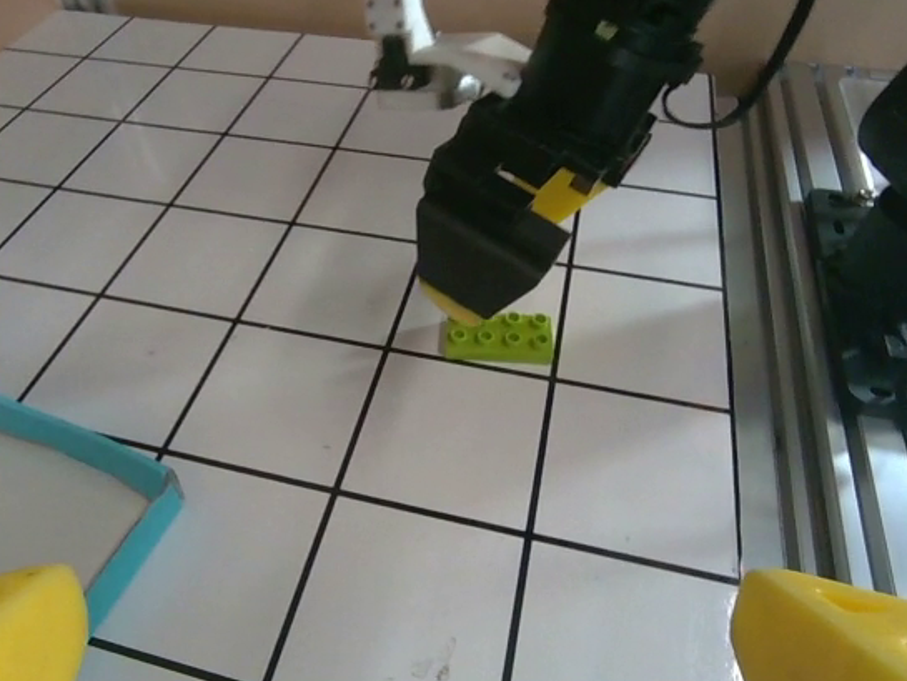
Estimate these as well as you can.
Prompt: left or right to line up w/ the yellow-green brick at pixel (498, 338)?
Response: Right.

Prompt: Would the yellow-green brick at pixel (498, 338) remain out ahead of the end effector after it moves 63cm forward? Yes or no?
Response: No.

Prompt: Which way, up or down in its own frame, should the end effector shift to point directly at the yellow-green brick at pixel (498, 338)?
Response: Down.

